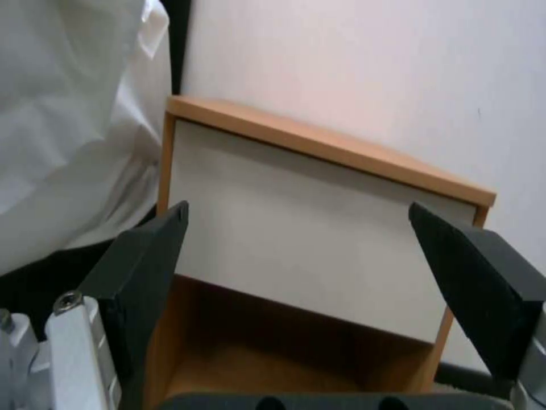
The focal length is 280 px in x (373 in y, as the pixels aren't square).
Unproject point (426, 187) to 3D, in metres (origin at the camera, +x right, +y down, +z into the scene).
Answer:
(0.173, -0.016, 0.312)

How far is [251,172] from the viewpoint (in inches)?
13.31

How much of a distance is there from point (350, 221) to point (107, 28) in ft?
0.916

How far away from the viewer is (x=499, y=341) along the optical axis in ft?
0.264

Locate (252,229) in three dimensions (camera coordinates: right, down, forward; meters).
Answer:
(-0.026, 0.023, 0.358)

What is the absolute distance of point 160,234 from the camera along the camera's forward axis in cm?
10.1

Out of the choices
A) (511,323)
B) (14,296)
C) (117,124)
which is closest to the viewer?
(511,323)

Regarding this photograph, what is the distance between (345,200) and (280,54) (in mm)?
378

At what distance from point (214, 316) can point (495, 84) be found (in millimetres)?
749

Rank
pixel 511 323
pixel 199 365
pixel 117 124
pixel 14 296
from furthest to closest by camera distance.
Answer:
pixel 199 365 → pixel 117 124 → pixel 14 296 → pixel 511 323

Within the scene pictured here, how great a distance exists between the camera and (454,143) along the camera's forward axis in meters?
0.647

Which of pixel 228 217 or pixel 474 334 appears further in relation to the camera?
pixel 228 217

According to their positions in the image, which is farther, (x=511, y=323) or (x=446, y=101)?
(x=446, y=101)

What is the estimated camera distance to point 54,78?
0.163m

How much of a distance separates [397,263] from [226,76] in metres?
0.469

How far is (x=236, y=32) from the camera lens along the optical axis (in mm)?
605

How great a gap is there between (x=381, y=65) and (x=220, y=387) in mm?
602

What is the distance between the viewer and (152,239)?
0.096m

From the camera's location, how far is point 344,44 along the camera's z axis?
0.607 metres

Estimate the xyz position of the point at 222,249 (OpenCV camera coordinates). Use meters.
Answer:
(-0.068, 0.044, 0.371)

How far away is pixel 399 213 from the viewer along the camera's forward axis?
0.335 meters

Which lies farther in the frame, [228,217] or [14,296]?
[228,217]

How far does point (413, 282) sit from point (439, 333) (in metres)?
0.061
